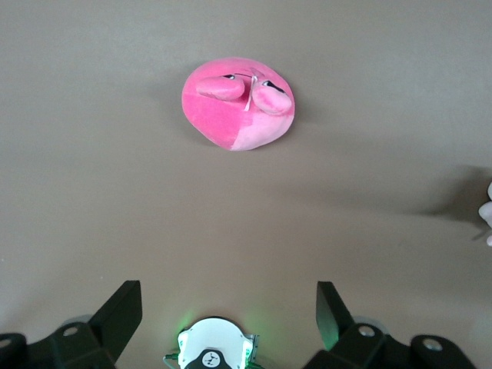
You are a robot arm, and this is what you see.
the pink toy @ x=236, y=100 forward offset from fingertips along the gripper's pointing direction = 25.9 cm.
